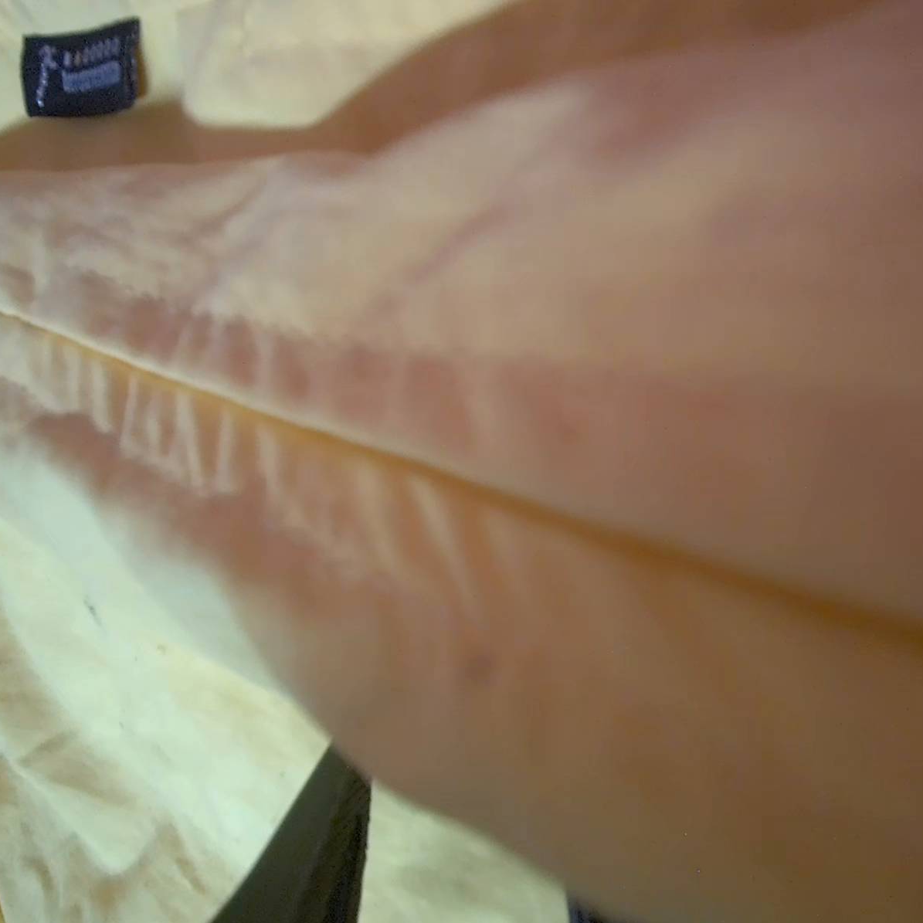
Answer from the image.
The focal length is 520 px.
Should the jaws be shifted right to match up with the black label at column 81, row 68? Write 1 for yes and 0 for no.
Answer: 0
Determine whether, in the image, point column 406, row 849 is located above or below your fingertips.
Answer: below
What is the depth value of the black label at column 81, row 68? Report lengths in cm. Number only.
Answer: 11.2
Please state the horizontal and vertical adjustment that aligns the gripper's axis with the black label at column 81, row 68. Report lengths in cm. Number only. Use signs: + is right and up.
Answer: [-8.0, 10.7]
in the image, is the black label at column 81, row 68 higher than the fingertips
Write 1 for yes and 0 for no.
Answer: 1
